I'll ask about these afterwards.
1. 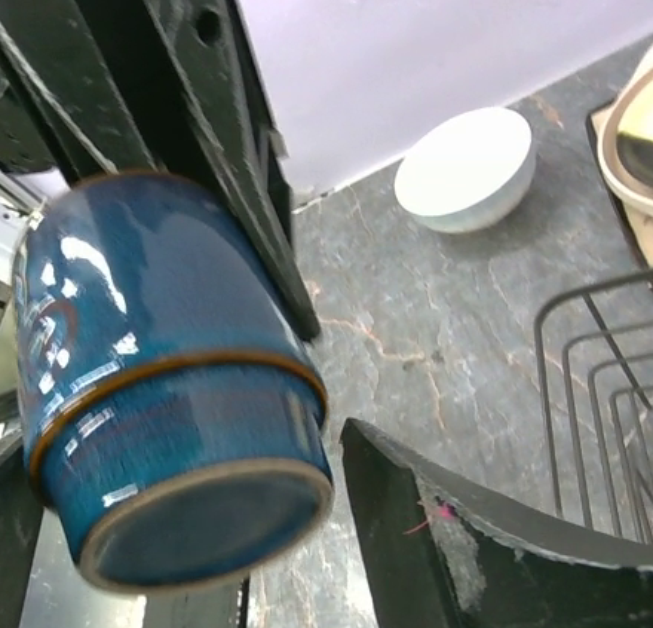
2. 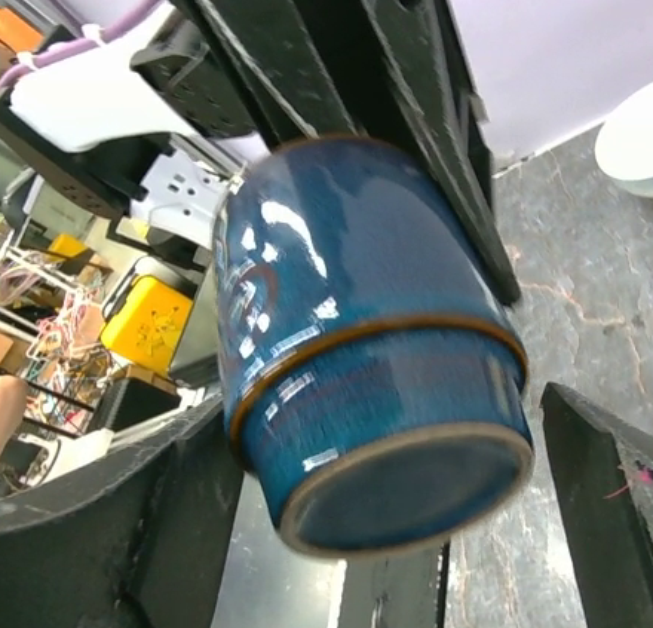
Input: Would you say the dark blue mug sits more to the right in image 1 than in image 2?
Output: no
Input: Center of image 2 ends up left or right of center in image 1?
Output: left
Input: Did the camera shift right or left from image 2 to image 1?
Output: right
